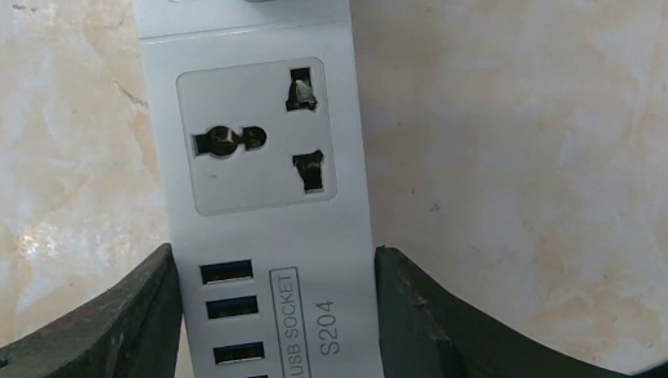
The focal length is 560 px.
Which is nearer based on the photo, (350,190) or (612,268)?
(350,190)

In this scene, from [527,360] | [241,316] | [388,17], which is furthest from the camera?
[388,17]

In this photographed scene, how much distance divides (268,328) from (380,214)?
0.168 ft

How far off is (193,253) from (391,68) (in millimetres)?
78

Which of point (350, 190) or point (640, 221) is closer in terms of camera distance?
point (350, 190)

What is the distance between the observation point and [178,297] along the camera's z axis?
13.1 centimetres

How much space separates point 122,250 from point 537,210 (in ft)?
0.41

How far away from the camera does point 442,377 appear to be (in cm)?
8.6

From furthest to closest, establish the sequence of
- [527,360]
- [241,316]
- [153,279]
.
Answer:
1. [241,316]
2. [153,279]
3. [527,360]

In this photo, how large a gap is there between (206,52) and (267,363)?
0.253 feet

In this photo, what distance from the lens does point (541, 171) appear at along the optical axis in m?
0.17

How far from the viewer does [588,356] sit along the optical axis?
0.18m

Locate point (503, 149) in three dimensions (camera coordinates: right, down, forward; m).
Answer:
(0.050, -0.012, 0.169)

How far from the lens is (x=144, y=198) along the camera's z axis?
0.533 ft

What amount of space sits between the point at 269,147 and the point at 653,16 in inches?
4.79

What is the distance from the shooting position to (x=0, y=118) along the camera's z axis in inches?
6.10

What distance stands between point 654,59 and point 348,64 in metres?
0.10

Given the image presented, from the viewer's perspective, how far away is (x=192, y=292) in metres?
0.13

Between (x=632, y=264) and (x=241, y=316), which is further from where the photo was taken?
(x=632, y=264)

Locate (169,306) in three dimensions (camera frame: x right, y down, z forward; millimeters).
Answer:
(-36, 26, 121)

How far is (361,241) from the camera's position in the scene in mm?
136

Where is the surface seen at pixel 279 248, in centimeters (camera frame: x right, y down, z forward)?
(-1.3, 1.4, 13.4)

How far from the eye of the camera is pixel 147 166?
0.16 m
